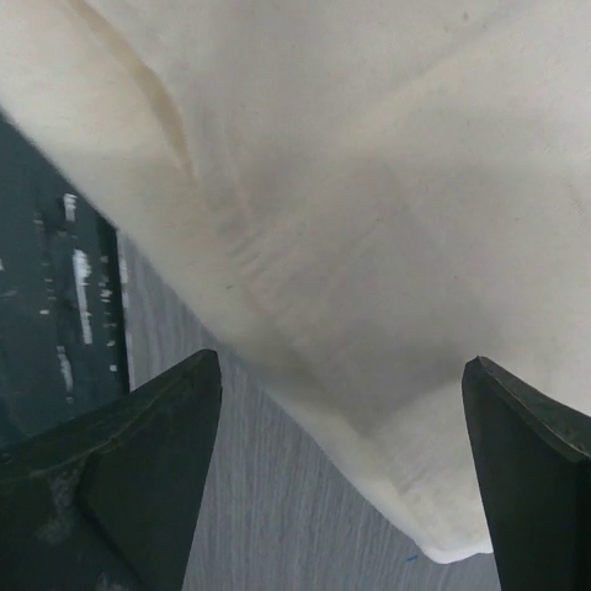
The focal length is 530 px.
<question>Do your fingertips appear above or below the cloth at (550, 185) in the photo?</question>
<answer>below</answer>
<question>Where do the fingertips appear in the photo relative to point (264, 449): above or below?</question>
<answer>above</answer>
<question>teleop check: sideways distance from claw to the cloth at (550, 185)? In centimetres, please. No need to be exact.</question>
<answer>8 cm right</answer>
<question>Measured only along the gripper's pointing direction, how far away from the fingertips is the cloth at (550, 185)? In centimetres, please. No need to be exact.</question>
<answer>approx. 8 cm</answer>
